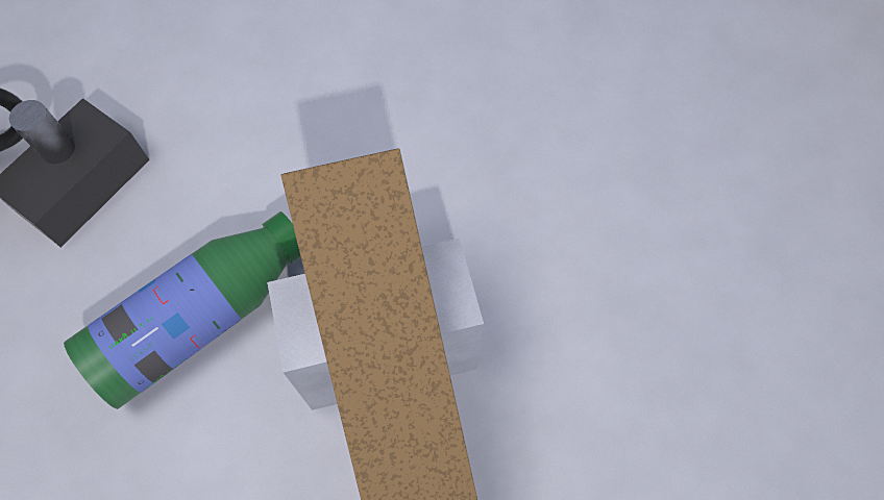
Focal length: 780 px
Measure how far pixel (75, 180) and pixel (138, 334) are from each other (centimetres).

11.8 cm

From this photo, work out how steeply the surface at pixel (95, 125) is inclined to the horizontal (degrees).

0 deg

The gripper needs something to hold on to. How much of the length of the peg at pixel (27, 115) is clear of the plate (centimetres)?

3.8 cm

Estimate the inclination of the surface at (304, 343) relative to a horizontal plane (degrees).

0 deg

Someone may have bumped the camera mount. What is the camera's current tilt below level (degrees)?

67 deg

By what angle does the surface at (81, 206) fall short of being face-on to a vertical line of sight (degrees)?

90 deg

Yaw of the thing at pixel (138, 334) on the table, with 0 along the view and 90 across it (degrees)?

51 deg

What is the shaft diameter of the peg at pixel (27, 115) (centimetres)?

2.1 cm

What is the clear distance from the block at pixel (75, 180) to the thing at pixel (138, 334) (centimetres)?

7.3 cm

